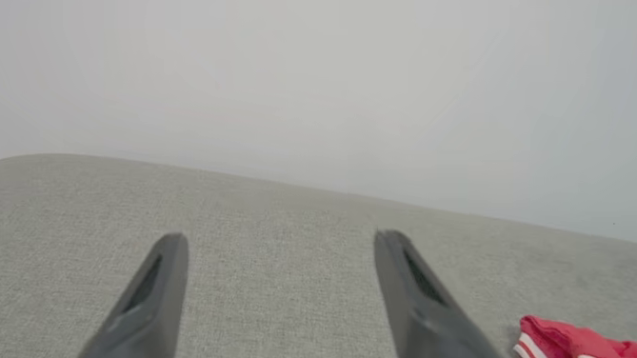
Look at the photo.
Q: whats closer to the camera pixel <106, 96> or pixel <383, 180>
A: Pixel <106, 96>.
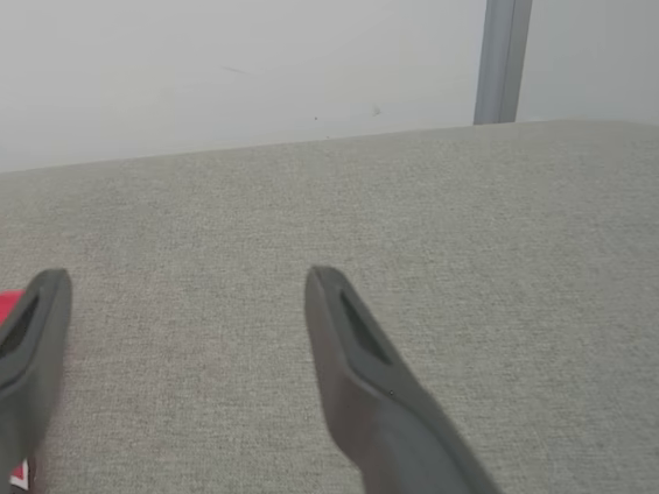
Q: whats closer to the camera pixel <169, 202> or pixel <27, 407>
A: Pixel <27, 407>.
